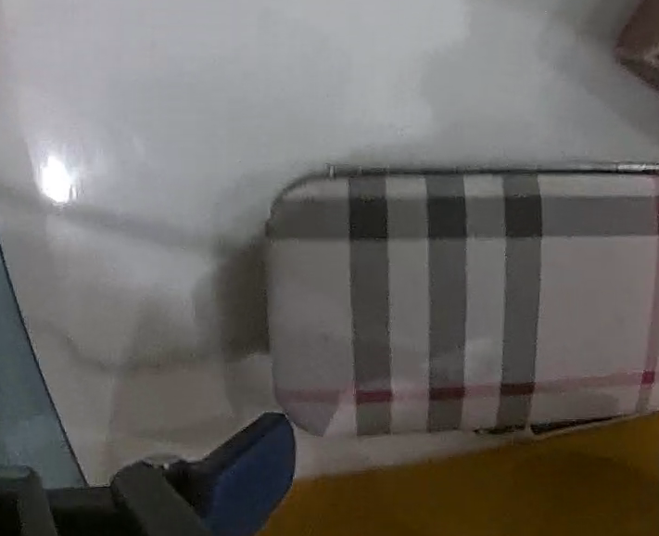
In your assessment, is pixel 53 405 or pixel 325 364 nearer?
pixel 325 364

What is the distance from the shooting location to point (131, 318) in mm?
231

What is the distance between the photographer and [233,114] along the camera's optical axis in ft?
0.687

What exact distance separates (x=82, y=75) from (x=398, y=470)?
165mm

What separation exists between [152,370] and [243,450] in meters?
0.130

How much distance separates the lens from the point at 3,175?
217mm

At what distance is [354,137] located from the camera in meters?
0.210

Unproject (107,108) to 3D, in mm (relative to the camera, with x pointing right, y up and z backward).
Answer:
(-73, 49, -210)

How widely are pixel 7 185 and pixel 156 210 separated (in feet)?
0.182

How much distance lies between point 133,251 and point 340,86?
8.5 cm

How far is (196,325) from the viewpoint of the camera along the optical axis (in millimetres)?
231

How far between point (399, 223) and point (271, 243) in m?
0.038

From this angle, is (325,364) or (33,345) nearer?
(325,364)

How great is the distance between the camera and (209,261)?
8.80 inches

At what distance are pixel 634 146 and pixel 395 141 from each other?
0.078m

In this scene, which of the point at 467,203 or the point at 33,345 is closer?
the point at 467,203

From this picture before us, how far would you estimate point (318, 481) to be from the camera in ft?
0.757

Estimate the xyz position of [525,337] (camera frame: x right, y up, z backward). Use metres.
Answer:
(0.057, -0.020, -0.195)

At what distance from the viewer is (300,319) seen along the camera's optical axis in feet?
0.658

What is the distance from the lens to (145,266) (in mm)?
225

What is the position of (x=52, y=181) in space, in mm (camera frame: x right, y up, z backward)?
(-94, 28, -218)
